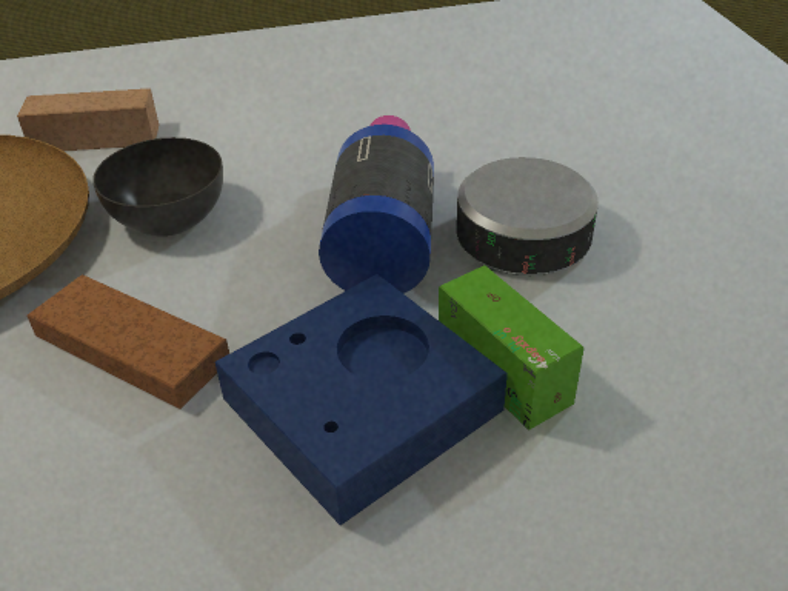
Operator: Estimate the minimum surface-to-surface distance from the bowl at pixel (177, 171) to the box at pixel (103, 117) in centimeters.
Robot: ~6 centimetres
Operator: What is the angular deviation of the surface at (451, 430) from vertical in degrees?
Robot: ~0 deg
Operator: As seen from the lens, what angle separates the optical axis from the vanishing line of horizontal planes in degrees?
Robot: ~41 deg
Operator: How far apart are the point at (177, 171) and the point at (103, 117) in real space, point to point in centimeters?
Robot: ~8 centimetres
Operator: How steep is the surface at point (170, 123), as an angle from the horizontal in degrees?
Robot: ~0 deg
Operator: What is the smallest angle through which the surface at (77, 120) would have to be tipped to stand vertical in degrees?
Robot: ~1 deg
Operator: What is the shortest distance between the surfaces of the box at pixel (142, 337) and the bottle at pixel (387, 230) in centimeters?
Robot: ~7 centimetres
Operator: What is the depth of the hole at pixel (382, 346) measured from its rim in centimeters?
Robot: ~1 centimetre
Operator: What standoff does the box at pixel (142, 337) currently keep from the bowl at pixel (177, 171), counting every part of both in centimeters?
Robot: ~5 centimetres
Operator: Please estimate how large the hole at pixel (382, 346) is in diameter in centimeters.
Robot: ~5 centimetres
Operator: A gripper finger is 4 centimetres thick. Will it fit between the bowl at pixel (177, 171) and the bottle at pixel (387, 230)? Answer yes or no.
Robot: yes
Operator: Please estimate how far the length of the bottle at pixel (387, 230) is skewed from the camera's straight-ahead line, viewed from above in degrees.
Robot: ~4 deg
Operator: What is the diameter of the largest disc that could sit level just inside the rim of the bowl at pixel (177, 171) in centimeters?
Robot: ~8 centimetres
